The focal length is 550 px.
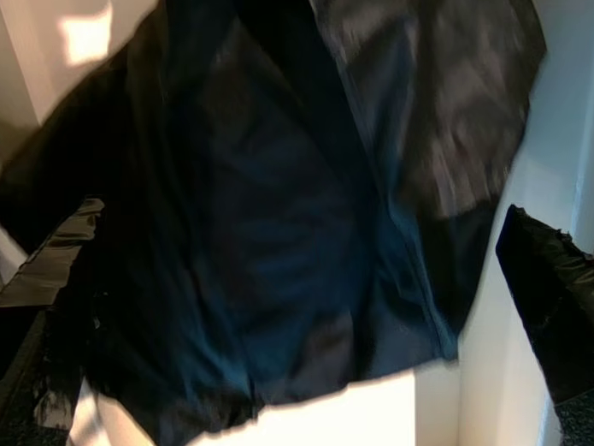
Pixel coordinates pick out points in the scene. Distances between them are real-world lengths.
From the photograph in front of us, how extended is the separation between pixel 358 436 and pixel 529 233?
236mm

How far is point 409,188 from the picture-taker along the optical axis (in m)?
0.14

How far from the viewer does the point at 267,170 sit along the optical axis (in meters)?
0.15

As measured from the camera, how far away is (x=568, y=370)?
0.333ft

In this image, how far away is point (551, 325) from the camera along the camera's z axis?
0.356 feet

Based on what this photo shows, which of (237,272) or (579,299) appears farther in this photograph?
(237,272)

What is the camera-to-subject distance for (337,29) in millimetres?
122

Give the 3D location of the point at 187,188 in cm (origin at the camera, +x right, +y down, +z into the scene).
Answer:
(-3.0, -0.9, 14.9)

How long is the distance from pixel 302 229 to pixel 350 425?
202 mm

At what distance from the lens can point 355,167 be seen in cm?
14.9

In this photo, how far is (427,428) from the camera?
1.100 feet

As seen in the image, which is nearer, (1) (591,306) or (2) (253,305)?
(1) (591,306)

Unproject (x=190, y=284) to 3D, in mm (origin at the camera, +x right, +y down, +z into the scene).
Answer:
(-31, 18, 154)

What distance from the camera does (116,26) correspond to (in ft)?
0.65
